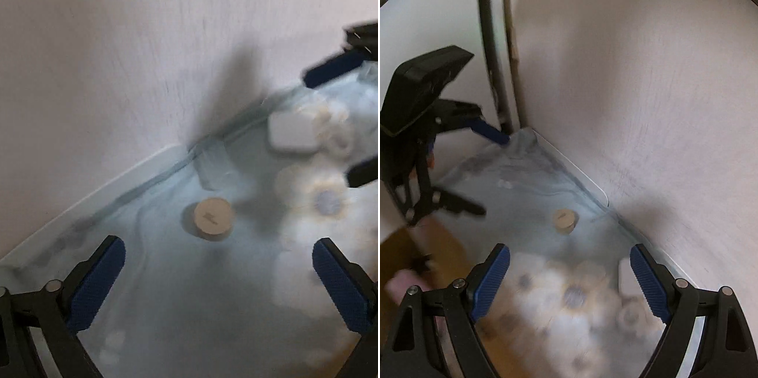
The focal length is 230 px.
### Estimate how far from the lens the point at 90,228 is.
0.215 m.

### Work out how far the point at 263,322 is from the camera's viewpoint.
0.170 m.

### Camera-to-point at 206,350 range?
0.165 m.

